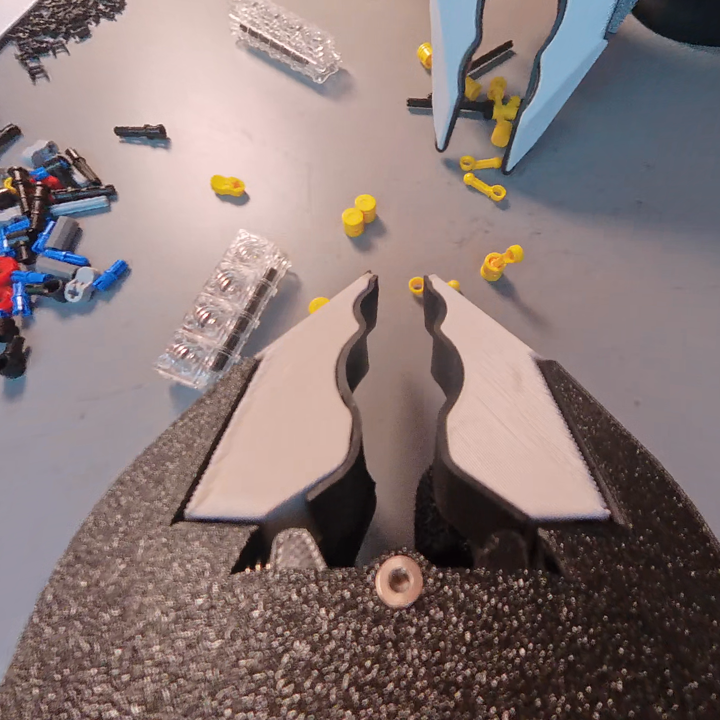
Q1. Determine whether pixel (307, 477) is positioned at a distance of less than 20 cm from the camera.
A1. Yes

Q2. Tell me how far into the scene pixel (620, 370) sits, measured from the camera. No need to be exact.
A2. 16 cm

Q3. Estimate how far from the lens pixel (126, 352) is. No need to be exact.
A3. 18 cm

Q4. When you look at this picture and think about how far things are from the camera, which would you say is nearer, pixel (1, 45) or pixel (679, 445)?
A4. Pixel (679, 445)

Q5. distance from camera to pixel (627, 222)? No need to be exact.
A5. 19 cm

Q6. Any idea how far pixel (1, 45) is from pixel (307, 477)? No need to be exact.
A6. 32 cm

